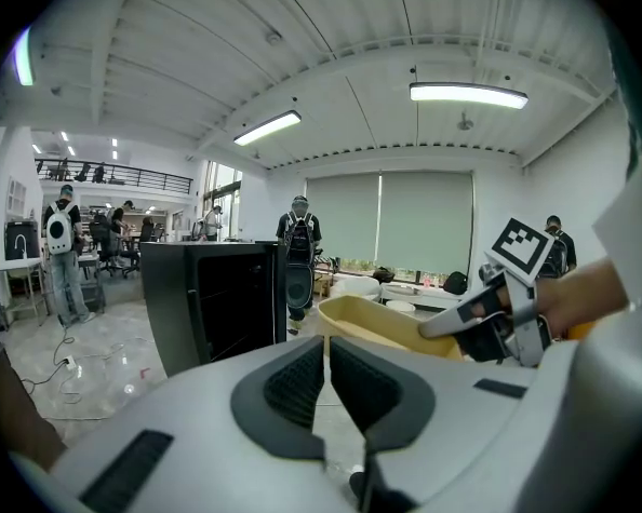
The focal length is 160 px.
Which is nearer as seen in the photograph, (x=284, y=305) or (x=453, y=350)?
(x=453, y=350)

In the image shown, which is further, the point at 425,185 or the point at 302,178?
the point at 302,178

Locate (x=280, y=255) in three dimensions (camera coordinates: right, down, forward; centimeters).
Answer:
(-16.4, -0.4, 65.0)

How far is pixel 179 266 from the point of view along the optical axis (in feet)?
1.02

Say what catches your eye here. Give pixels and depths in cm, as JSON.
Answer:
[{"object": "fridge", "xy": [212, 308], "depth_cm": 48.9}, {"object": "container", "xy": [384, 323], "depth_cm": 22.5}]

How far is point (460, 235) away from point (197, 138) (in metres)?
5.19

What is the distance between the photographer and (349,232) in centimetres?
338.2

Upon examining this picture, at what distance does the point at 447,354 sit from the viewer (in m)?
0.16

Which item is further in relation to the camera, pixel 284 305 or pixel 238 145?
pixel 238 145

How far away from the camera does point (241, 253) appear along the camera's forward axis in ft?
1.60

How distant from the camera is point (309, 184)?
3.72 meters

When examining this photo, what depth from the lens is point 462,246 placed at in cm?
240.5

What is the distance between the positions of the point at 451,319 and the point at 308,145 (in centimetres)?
348.4

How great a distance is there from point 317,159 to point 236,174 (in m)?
3.42

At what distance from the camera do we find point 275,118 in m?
1.63

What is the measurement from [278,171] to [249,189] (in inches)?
45.89

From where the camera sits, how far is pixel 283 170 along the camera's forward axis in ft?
12.33

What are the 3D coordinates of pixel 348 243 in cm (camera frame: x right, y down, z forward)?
(58.1, -27.5, 340.3)
